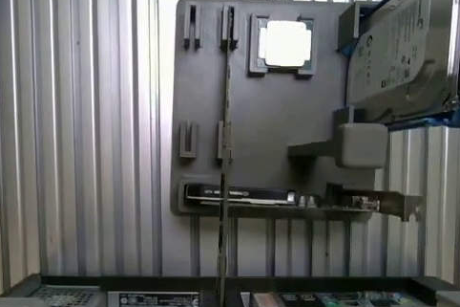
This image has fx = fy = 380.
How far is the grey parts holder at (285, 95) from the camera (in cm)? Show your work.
True span ≈ 21.4 cm
Opposite edges: (276, 217), (283, 0)
Span in the image = √((283 - 276)² + (217 - 0)²) = 217 px
Depth = focal length × true span / span in the image = 380 × 21.4 / 217 = 37.5 cm
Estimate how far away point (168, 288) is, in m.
0.381
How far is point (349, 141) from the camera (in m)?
0.241
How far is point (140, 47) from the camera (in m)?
0.378
